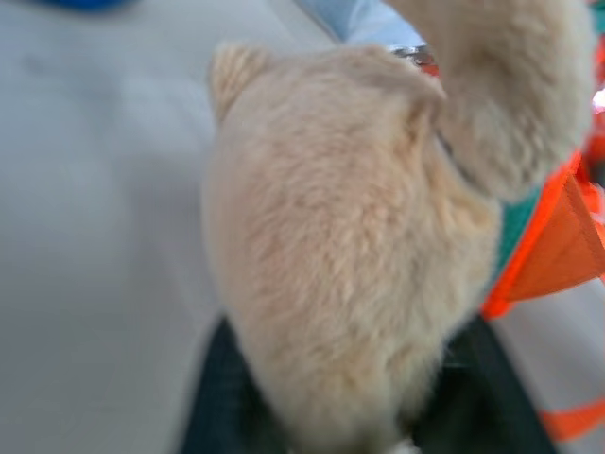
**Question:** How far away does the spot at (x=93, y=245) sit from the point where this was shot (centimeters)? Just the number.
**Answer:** 14

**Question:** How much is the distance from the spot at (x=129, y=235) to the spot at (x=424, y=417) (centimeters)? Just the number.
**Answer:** 13

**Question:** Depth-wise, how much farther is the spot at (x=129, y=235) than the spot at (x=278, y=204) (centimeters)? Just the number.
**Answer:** 9

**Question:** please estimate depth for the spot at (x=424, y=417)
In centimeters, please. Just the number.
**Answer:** 6

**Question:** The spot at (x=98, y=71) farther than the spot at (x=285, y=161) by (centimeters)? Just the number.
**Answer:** 15

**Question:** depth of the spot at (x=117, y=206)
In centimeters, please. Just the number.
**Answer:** 16

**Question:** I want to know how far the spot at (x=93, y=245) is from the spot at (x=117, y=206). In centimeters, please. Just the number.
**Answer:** 2

